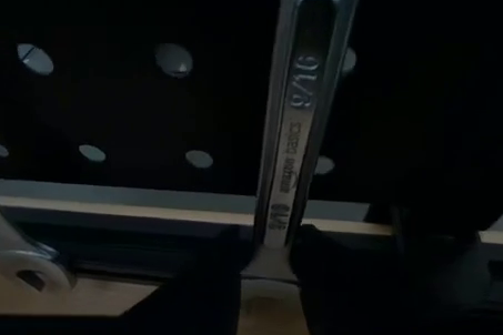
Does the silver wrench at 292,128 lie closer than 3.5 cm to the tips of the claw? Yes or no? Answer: no
